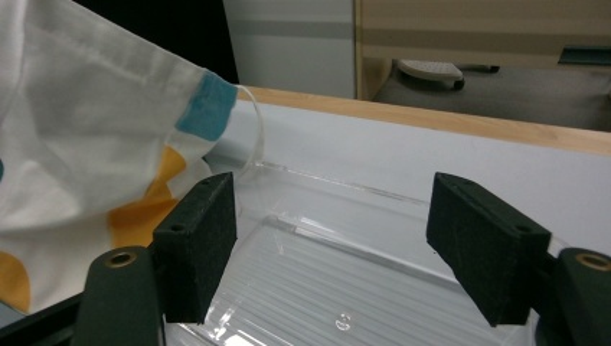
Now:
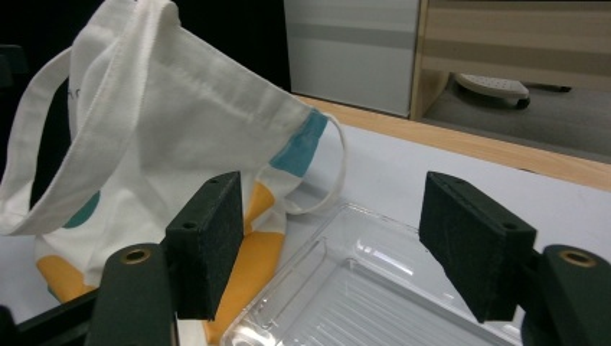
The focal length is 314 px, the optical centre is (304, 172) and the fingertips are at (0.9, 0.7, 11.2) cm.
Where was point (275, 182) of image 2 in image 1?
[185, 146]
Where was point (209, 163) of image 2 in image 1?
[112, 128]
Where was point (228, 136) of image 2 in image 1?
[125, 99]
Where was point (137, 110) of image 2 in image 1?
[18, 71]
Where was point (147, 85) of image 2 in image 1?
[27, 48]
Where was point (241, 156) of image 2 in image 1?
[143, 120]
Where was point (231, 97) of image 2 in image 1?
[120, 60]
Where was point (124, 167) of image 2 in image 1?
[24, 137]
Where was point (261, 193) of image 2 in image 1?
[171, 156]
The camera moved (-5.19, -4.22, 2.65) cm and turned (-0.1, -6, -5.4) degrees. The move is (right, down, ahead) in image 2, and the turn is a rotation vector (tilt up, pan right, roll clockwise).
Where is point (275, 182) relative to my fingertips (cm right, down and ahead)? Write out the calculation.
In image 1: (185, 146)
Lens distortion: small
Corrected for the turn = (185, 146) rotated by (0.1, 6, 5.4) degrees = (224, 137)
Disparity in x = 224 - 275 = -51 px
Pixels from centre = 224 - 304 = -80 px
Depth = (focal length * move right - pixels from centre * move ahead) / disparity = (314 * (-5.19) - (-80) * 2.65) / (-51) = (-1629.66 - (-212)) / (-51) = -1417.66 / (-51) = 27.8 cm
Right of the camera = (x - centre x) * depth / focal length = (275 - 304) * 27.8 / 314 = -2.6 cm
Down from the camera = (y - centre y) * depth / focal length = (182 - 172) * 27.8 / 314 = 0.9 cm
Offset = (right, down, depth) - fingertips = (-2.6, 0.9, 27.8) - (0.9, 0.7, 11.2) = (-3.5, 0.2, 16.6) cm
Would closing now pinch that exact spot? no
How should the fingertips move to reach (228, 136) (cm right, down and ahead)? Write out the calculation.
In image 1: (125, 99)
Lens distortion: small
Corrected for the turn = (125, 99) rotated by (0.1, 6, 5.4) degrees = (173, 88)
Disparity in x = 173 - 228 = -55 px
Pixels from centre = 173 - 304 = -131 px
Depth = (focal length * move right - pixels from centre * move ahead) / disparity = (314 * (-5.19) - (-131) * 2.65) / (-55) = (-1629.66 - (-347.15)) / (-55) = -1282.51 / (-55) = 23.3 cm
Right of the camera = (x - centre x) * depth / focal length = (228 - 304) * 23.3 / 314 = -5.6 cm
Down from the camera = (y - centre y) * depth / focal length = (136 - 172) * 23.3 / 314 = -2.7 cm
Offset = (right, down, depth) - fingertips = (-5.6, -2.7, 23.3) - (0.9, 0.7, 11.2) = (-6.5, -3.4, 12.1) cm
Would closing now pinch that exact spot? no
